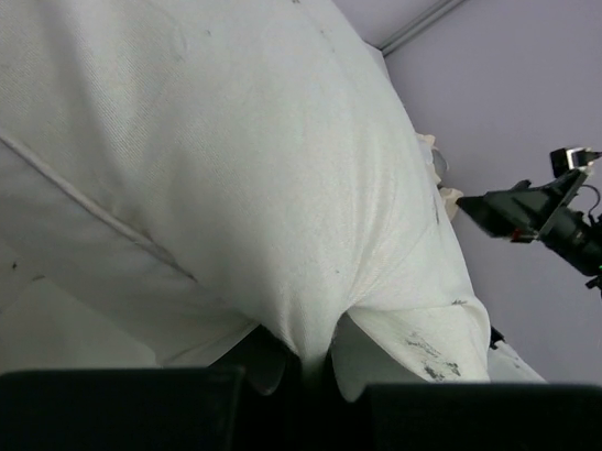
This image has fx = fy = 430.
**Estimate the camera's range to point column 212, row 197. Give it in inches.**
around 4.0 inches

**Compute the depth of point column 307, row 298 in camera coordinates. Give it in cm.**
around 9.8 centimeters

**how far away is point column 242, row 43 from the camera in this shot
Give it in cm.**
around 10.4 centimeters

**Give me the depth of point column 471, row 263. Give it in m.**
around 1.011 meters

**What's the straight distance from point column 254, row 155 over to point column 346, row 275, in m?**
around 0.037 meters

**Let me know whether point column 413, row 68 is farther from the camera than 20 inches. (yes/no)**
yes

